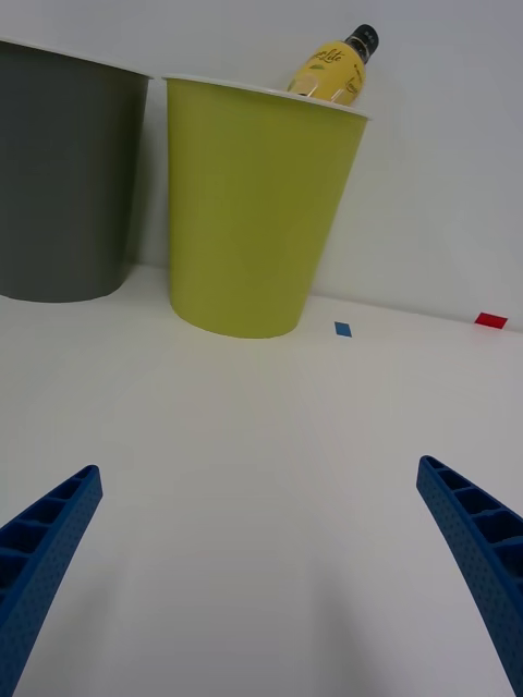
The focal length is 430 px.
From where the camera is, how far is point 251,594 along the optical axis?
0.704 ft

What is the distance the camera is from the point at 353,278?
23.76 inches

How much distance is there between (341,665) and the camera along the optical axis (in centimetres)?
19.2

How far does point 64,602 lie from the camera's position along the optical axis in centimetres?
19.5

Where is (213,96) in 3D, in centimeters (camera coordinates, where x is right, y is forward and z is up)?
(-3.8, 34.1, 20.4)

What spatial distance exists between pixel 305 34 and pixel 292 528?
49.9 cm

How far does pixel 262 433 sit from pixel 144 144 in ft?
1.29

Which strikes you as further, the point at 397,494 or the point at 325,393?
the point at 325,393

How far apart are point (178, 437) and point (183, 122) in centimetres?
27.1

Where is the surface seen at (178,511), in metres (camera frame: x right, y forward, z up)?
(-0.048, 0.251, -0.095)

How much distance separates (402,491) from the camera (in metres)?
0.30

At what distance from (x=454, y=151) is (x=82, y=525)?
0.57 meters

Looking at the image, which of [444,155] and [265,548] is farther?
[444,155]

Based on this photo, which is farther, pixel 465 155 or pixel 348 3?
pixel 465 155

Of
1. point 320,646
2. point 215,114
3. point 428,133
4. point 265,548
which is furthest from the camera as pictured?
point 428,133

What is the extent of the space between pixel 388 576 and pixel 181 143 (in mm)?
376

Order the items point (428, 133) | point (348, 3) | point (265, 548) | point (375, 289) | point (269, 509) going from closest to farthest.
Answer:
1. point (265, 548)
2. point (269, 509)
3. point (348, 3)
4. point (428, 133)
5. point (375, 289)

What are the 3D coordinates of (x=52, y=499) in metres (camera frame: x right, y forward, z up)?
(-0.060, 0.123, -0.043)

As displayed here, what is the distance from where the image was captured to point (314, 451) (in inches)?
12.58

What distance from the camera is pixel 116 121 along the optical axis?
396mm

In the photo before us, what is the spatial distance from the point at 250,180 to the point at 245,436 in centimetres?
21.8

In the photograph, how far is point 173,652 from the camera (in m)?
0.18

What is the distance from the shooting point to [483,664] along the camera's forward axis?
8.04 inches
